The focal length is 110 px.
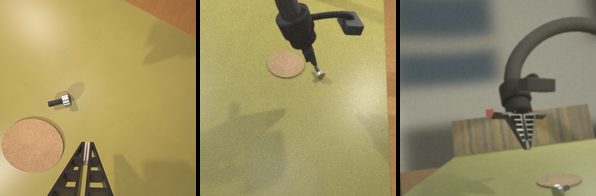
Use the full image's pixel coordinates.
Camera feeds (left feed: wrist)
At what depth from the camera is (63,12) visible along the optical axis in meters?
0.17

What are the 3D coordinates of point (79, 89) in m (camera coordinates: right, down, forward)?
(-0.032, -0.015, 0.195)

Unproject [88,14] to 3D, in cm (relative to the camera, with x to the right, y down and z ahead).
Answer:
(-1.5, -13.6, 17.9)

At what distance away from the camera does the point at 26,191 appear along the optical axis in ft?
0.70

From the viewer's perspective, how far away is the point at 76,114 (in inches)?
7.90

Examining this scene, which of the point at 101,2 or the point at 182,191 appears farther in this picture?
the point at 182,191

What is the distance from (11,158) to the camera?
0.643ft

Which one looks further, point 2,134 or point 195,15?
point 195,15

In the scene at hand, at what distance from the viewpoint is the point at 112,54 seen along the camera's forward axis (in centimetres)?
19.2

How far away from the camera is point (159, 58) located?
7.94 inches

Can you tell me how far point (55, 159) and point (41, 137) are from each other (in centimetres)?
5.0

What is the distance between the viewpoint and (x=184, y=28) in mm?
902

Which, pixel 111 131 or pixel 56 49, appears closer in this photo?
pixel 56 49

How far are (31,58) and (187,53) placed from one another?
276 millimetres

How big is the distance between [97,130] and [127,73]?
0.12 metres

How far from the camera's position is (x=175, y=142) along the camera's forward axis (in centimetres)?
23.1

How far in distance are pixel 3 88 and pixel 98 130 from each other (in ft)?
0.58
